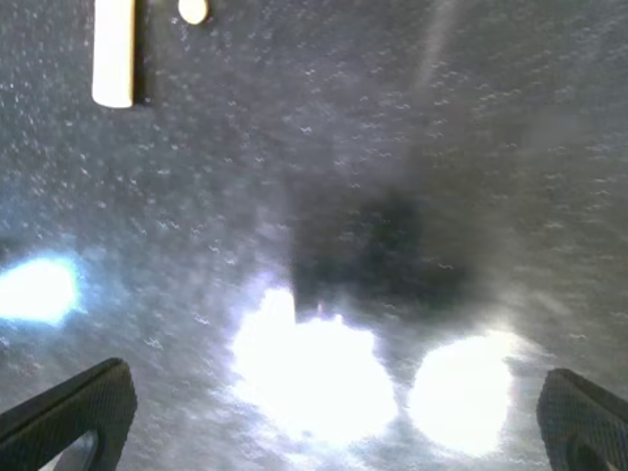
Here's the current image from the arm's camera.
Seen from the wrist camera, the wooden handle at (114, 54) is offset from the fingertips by 0.101 metres left.
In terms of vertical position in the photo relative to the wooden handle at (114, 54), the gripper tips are further down.
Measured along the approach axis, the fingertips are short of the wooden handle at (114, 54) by 0.130 metres.
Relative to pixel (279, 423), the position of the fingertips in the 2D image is higher.
